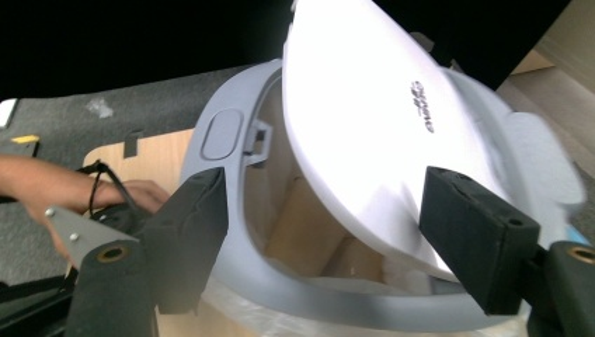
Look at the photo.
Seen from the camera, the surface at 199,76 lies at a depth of 62.4 in.
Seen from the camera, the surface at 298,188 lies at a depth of 11.6 in.
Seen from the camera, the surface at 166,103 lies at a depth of 57.8 in.
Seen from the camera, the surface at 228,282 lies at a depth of 5.5 in.
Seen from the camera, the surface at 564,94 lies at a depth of 63.0 in.
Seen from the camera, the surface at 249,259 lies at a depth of 5.4 in.
